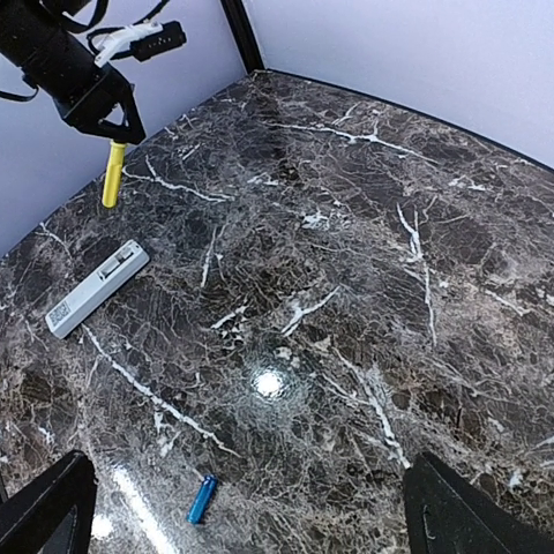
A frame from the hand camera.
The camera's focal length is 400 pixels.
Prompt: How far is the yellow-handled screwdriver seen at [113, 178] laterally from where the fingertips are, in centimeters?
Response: left 15.4

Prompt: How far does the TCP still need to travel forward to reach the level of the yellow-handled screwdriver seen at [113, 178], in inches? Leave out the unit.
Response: 14.1

